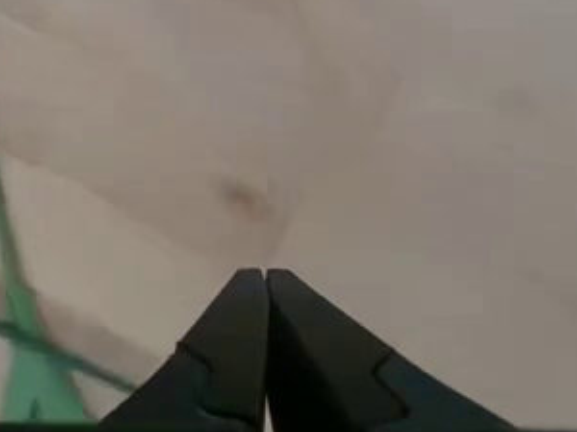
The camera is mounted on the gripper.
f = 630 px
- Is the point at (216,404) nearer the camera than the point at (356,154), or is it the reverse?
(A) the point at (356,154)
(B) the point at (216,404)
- B
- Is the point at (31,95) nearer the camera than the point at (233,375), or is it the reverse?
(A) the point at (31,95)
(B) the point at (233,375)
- B
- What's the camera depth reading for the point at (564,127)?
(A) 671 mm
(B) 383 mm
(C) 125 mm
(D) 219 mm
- D
